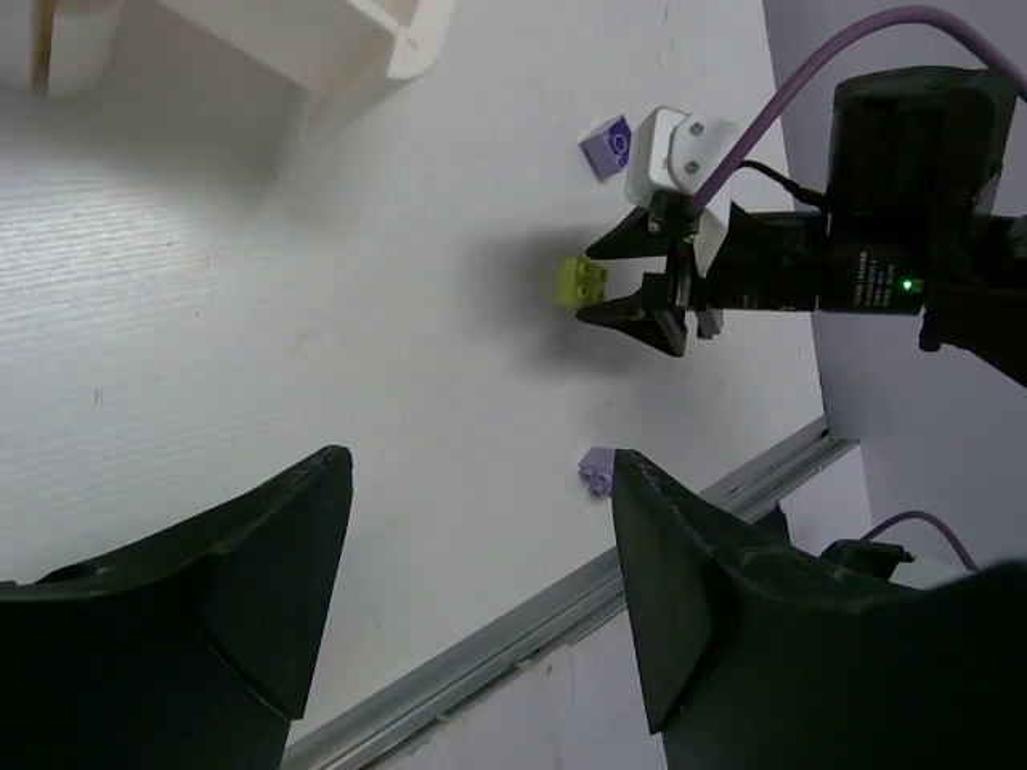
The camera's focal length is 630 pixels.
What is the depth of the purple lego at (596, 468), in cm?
45.9
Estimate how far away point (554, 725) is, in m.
0.440
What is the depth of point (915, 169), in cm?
28.8
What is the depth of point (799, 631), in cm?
5.5
